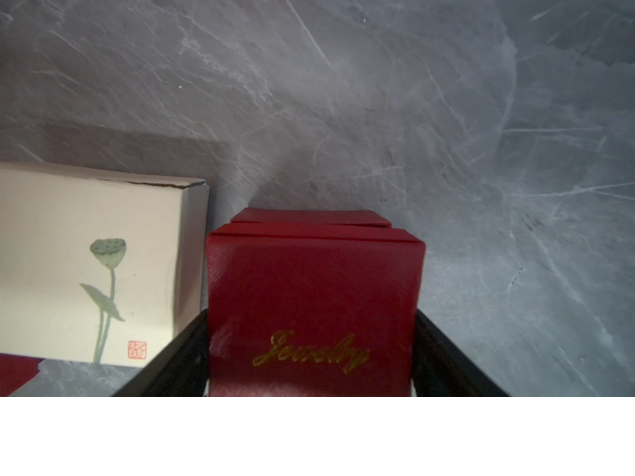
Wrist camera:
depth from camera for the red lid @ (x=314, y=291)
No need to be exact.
3 inches
